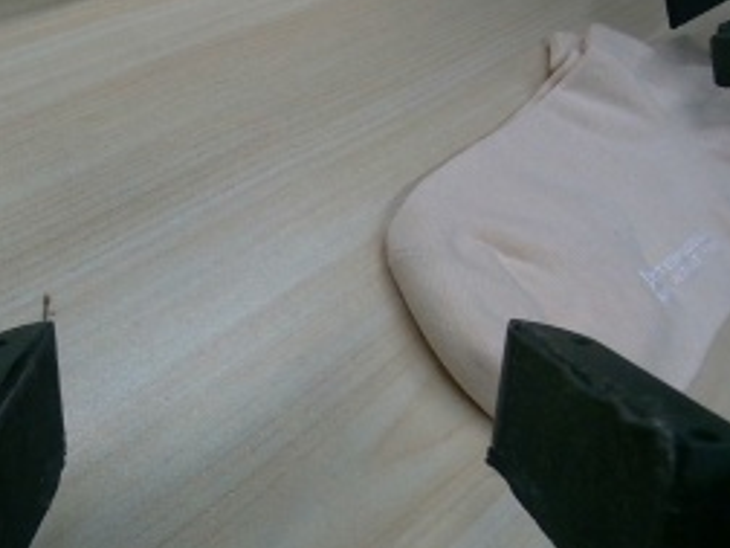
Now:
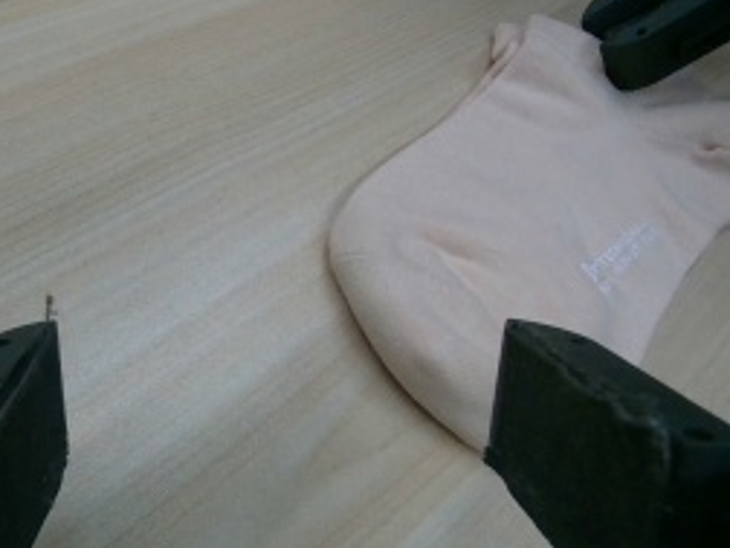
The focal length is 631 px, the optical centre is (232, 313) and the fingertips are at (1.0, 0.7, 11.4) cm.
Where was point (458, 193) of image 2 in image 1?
[516, 197]
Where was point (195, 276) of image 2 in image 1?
[263, 269]
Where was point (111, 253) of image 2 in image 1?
[181, 246]
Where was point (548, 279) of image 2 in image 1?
[606, 284]
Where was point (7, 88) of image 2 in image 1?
[80, 88]
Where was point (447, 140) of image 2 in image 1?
[506, 144]
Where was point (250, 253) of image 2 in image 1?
[313, 248]
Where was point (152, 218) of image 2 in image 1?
[220, 214]
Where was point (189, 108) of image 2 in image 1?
[253, 108]
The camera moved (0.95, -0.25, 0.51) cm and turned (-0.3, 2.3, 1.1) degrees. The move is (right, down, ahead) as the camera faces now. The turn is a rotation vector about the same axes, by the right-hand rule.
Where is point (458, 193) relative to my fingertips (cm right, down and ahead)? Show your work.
Match in image 1: (516, 197)
Lens distortion: small
With the camera's turn undone = (516, 197) rotated by (0.3, -2.3, -1.1) degrees = (484, 190)
Parallax in x = 484 - 458 = 26 px
Pixels from centre = 484 - 232 = 252 px
Depth = (focal length * move right - pixels from centre * move ahead) / parallax = (631 * 0.95 - 252 * 0.51) / 26 = (599.45 - 128.52) / 26 = 470.93 / 26 = 18.1 cm
Right of the camera = (x - centre x) * depth / focal length = (458 - 232) * 18.1 / 631 = 6.5 cm
Down from the camera = (y - centre y) * depth / focal length = (193 - 313) * 18.1 / 631 = -3.4 cm
From the fingertips = (right, down, depth) - fingertips = (6.5, -3.4, 18.1) - (1.0, 0.7, 11.4) = (5.5, -4.1, 6.7) cm
Between the fingers? no
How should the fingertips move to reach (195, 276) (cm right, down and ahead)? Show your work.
Match in image 1: (263, 269)
Lens distortion: small
With the camera's turn undone = (263, 269) rotated by (0.3, -2.3, -1.1) degrees = (237, 265)
Parallax in x = 237 - 195 = 42 px
Pixels from centre = 237 - 232 = 5 px
Depth = (focal length * move right - pixels from centre * move ahead) / parallax = (631 * 0.95 - 5 * 0.51) / 42 = (599.45 - 2.55) / 42 = 596.9 / 42 = 14.2 cm
Right of the camera = (x - centre x) * depth / focal length = (195 - 232) * 14.2 / 631 = -0.8 cm
Down from the camera = (y - centre y) * depth / focal length = (276 - 313) * 14.2 / 631 = -0.8 cm
From the fingertips = (right, down, depth) - fingertips = (-0.8, -0.8, 14.2) - (1.0, 0.7, 11.4) = (-1.8, -1.5, 2.8) cm
Between the fingers? no
